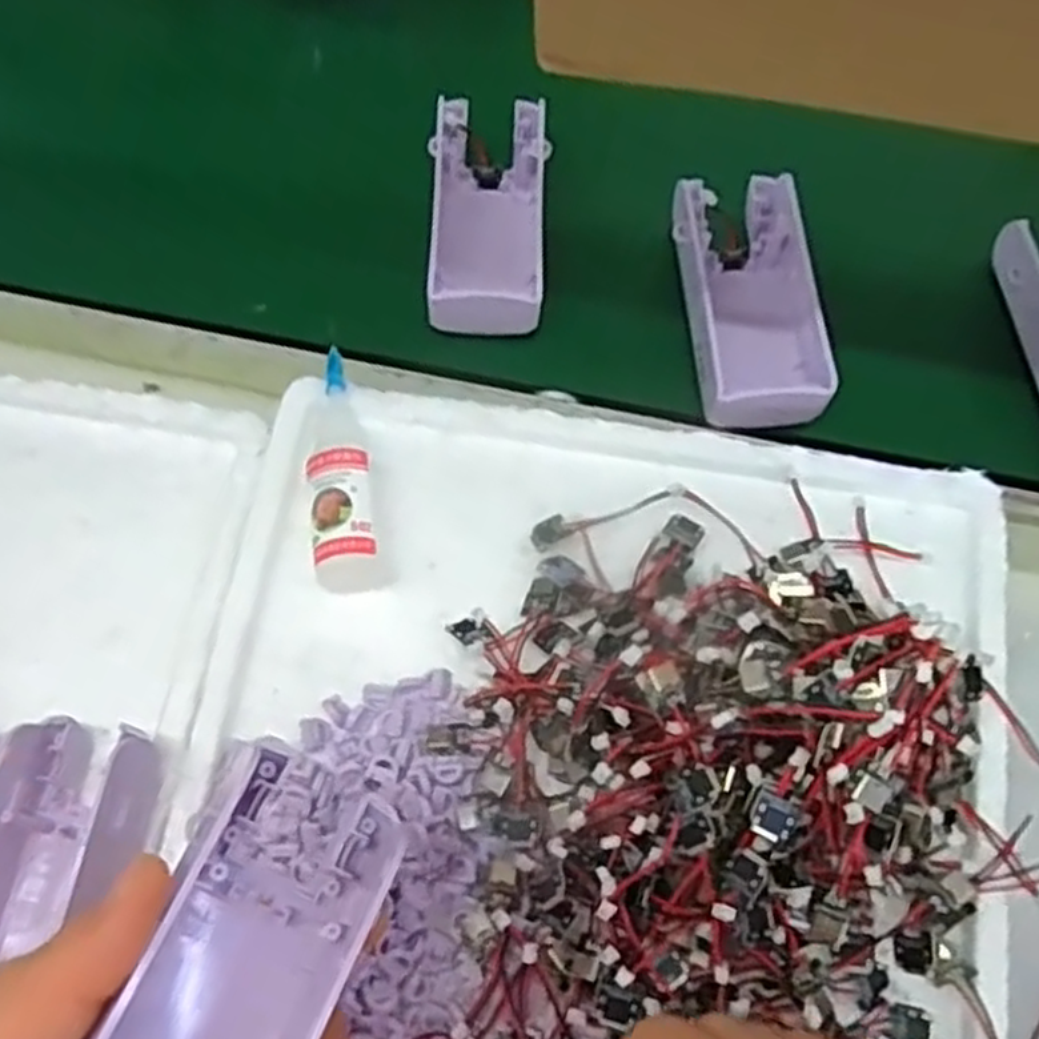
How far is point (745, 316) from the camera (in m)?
0.38
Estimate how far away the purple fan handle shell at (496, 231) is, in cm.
40.6
